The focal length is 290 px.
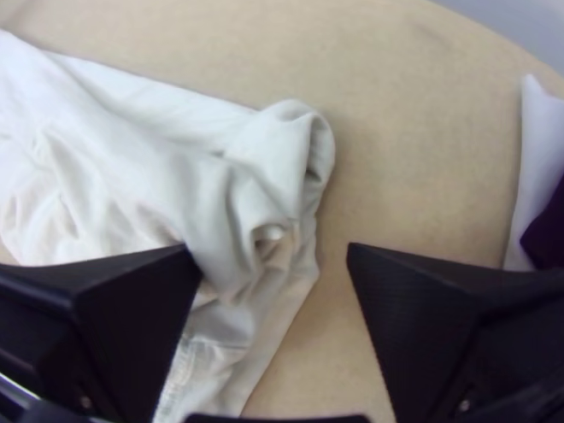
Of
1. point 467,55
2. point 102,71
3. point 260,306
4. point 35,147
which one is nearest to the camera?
point 260,306

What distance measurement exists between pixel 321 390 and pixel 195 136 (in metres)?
0.157

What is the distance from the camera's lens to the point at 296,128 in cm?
10.8

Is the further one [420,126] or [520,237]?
[420,126]

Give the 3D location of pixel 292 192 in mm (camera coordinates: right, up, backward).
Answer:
(4, 7, -104)

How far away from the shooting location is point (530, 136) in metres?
0.123

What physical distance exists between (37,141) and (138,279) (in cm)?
14.5

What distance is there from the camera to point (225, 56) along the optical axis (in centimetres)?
16.9

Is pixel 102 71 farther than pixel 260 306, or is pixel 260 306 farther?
pixel 102 71

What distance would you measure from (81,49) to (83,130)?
146 millimetres

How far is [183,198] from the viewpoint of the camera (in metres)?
0.098

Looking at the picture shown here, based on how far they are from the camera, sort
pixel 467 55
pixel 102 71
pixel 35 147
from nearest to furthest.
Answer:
pixel 35 147, pixel 467 55, pixel 102 71

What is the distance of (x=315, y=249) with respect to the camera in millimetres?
148

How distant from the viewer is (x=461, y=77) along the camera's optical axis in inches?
5.97

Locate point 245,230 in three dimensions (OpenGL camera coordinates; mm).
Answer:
(-12, -6, -98)

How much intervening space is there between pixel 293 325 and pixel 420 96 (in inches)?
5.86

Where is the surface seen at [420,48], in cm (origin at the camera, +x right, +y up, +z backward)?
(9.4, 10.5, -15.7)

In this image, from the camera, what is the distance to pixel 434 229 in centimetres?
14.3

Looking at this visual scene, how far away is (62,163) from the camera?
0.122 meters

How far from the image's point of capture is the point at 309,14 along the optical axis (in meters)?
0.168

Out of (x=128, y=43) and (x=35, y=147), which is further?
(x=128, y=43)

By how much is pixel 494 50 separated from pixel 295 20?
153mm

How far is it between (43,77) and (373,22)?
26.1 centimetres
